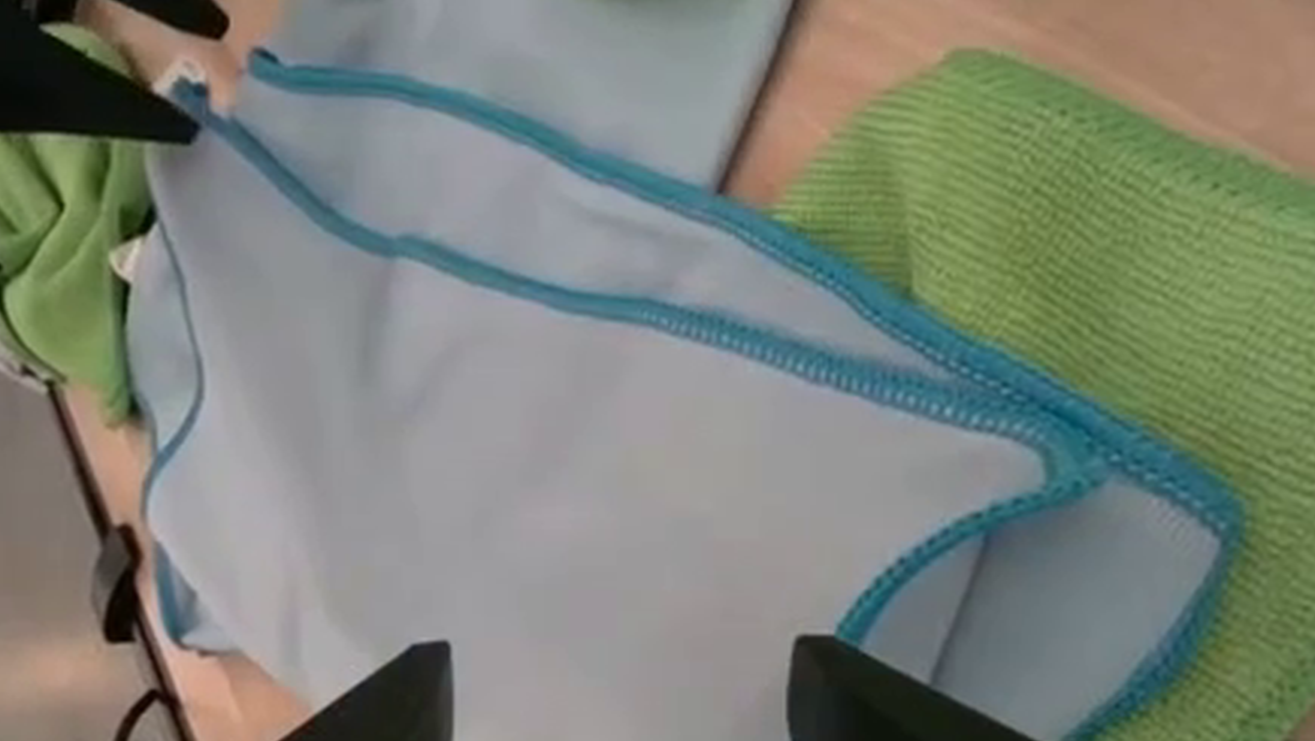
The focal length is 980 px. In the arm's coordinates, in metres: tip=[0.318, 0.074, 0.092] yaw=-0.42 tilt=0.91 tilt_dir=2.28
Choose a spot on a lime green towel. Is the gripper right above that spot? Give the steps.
Lime green towel: at (1065, 294)
Going straight down, the gripper lands at: (984, 615)
Error right in the picture ≈ 0.014 m
Error up in the picture ≈ 0.053 m
Picture right, in the arm's axes = (cos(yaw), sin(yaw)) = (cos(-0.42), sin(-0.42)) = (0.913, -0.408)
Picture up, in the arm's axes = (-sin(yaw), cos(yaw)) = (0.408, 0.913)
Move = error right · picture right + error up · picture up = 0.014 · (0.913, -0.408) + 0.053 · (0.408, 0.913) = (0.034, 0.043) m
New position = tip + move = (0.318, 0.074) + (0.034, 0.043) = (0.352, 0.117) m
Distance to move = √(0.034² + 0.043²) = 0.055 m
Lined up (within 0.02 m)? 0.055 ≥ 0.02, so no
